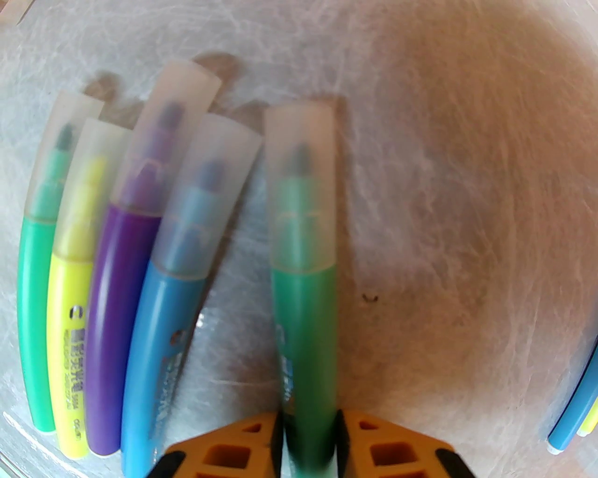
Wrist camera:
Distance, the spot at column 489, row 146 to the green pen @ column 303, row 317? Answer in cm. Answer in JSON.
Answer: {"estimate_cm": 7.0}
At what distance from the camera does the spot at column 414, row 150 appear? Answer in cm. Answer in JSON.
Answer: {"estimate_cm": 7.3}
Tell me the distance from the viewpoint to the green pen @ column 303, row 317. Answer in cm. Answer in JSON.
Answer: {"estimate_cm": 7.1}
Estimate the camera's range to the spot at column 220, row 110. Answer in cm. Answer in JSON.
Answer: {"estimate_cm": 6.9}
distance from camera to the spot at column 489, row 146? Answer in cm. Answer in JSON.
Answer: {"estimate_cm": 7.3}
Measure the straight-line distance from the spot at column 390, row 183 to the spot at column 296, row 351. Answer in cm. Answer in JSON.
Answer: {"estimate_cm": 4.7}
